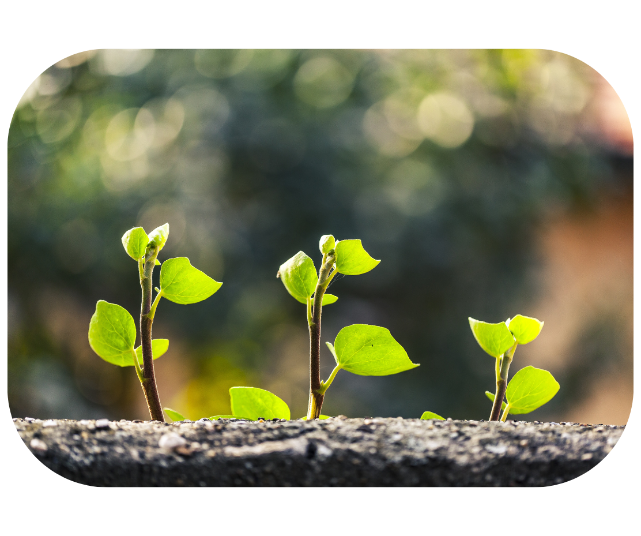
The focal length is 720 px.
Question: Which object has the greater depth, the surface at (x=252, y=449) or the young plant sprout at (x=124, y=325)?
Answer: The young plant sprout at (x=124, y=325)

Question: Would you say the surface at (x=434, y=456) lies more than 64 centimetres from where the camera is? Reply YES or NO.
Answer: NO

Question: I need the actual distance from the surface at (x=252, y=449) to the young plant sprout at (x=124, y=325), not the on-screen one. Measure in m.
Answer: 0.099 metres

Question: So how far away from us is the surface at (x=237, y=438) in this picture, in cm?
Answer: 31.8 centimetres

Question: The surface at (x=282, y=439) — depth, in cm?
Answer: 31.6 centimetres

